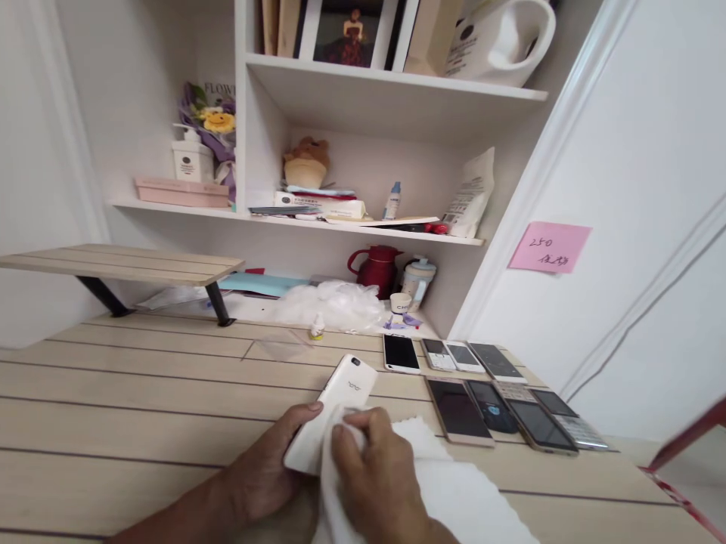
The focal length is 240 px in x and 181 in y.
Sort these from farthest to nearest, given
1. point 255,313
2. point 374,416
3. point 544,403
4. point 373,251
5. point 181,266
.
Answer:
point 373,251 > point 255,313 > point 544,403 > point 181,266 > point 374,416

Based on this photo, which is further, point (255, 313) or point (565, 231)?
point (255, 313)

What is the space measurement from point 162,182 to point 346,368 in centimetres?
65.0

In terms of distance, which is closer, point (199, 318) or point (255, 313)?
point (199, 318)

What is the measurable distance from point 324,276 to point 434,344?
53.2 cm

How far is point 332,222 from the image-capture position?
1.771 feet

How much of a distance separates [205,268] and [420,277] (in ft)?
1.934

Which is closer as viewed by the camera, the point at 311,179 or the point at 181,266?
the point at 181,266

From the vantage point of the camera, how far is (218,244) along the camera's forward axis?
882 mm

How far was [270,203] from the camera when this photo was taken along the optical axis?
676mm

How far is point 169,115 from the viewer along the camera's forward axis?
56.2 cm

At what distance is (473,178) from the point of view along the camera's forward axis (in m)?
0.602

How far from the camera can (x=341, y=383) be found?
0.304m

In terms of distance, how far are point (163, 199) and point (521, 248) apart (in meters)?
0.854

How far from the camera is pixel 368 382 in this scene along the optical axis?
338 mm

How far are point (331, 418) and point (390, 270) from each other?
25.11 inches

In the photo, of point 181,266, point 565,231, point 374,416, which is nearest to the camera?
point 374,416

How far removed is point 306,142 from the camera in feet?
2.338

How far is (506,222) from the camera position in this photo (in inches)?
20.39

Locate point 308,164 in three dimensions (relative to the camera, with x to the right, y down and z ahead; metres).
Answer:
(-0.156, -0.405, 0.661)

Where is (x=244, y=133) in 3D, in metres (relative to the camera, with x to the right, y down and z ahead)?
(-0.230, -0.357, 0.439)

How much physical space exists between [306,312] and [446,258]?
0.479 m

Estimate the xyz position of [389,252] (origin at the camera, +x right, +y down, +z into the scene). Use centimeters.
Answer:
(8.8, -9.0, 82.7)
